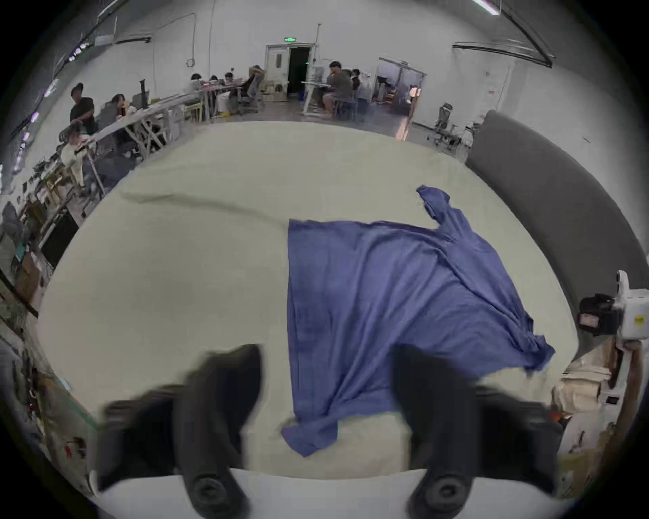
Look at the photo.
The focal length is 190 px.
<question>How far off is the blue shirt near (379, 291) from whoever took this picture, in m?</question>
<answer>about 0.310 m</answer>
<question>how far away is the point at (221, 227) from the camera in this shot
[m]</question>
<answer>about 0.357 m</answer>
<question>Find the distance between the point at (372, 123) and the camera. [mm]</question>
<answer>about 3764 mm</answer>
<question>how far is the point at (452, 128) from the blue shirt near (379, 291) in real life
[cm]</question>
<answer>about 556.4 cm</answer>
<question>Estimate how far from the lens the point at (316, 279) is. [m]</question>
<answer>about 0.312 m</answer>
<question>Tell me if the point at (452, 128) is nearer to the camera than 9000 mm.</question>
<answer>yes</answer>
